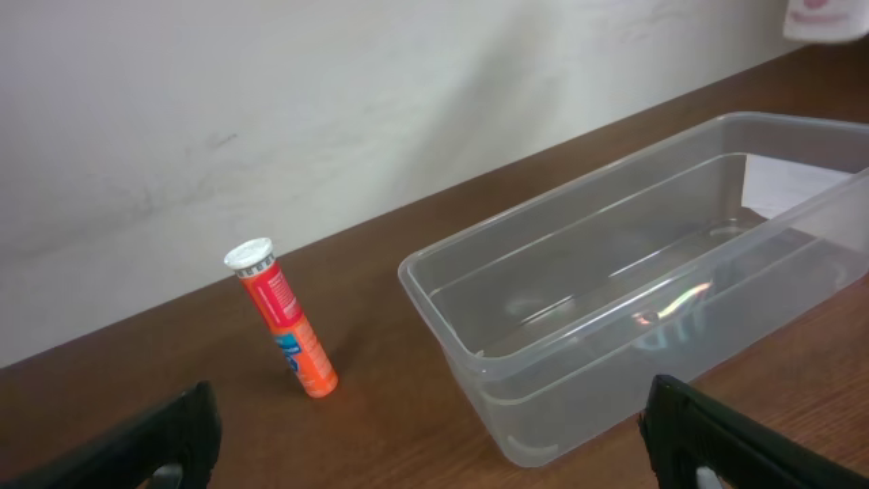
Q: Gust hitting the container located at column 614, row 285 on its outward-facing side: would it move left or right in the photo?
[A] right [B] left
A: [B] left
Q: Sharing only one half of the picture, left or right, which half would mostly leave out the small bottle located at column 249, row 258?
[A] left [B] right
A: [B] right
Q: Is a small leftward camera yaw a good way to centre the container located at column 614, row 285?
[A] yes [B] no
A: [B] no
